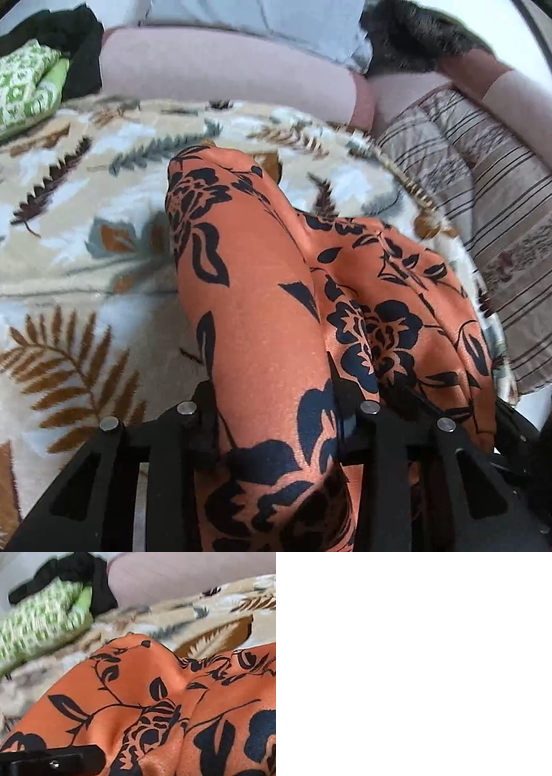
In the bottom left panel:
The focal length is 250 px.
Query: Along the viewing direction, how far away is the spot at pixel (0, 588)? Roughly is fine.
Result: 1.26 m
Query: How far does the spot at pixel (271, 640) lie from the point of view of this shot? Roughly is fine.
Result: 0.34 m
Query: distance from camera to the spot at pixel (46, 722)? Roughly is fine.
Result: 0.17 m
